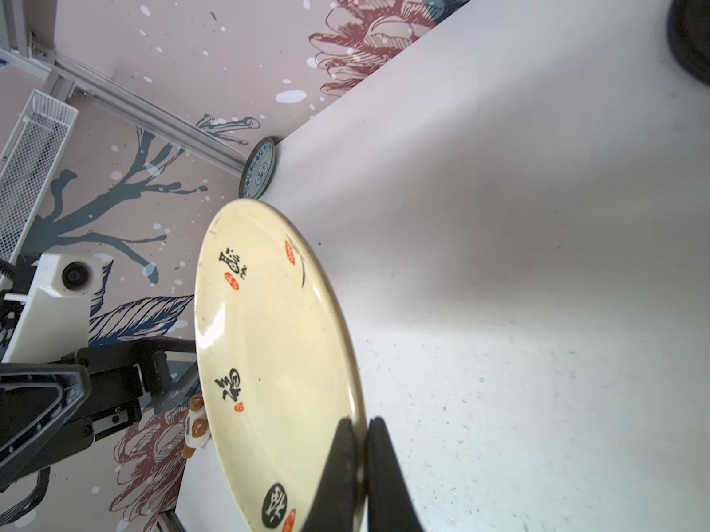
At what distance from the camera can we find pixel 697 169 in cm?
17.8

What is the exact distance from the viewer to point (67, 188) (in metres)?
0.558

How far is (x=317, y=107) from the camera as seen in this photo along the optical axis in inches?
22.62

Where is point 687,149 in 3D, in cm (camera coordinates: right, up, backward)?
(21.2, 7.0, -18.3)

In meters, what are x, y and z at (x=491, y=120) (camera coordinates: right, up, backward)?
(0.136, 0.136, -0.292)

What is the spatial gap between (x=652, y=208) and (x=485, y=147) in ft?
0.460

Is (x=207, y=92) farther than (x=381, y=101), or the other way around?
(x=207, y=92)

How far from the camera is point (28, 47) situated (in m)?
0.494

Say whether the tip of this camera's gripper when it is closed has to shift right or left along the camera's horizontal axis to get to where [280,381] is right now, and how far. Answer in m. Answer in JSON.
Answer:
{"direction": "left", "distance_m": 0.038}

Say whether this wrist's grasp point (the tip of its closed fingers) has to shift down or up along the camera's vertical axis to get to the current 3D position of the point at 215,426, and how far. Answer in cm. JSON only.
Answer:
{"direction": "down", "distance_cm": 4.2}

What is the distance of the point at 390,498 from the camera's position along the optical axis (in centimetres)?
6.4

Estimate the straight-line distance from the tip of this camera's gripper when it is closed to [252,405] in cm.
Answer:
9.9

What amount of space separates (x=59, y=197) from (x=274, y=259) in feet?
2.150

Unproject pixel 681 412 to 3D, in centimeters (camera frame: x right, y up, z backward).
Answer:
(18.0, -7.5, -16.0)

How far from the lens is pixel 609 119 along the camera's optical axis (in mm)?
219

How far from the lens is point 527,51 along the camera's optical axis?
0.924 feet

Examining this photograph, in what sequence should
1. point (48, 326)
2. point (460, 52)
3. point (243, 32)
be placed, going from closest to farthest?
point (48, 326)
point (460, 52)
point (243, 32)

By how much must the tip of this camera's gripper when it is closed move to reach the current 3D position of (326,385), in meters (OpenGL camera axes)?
(-0.012, 0.004, -0.025)

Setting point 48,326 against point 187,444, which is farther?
point 187,444

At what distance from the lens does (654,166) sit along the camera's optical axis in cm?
19.3

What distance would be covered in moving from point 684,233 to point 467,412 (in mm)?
181

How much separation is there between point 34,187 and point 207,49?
13.90 inches

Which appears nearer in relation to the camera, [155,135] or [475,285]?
[475,285]

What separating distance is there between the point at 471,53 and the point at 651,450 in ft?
1.200

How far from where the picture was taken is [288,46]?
47.2 centimetres

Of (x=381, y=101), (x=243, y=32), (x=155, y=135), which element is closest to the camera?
(x=381, y=101)
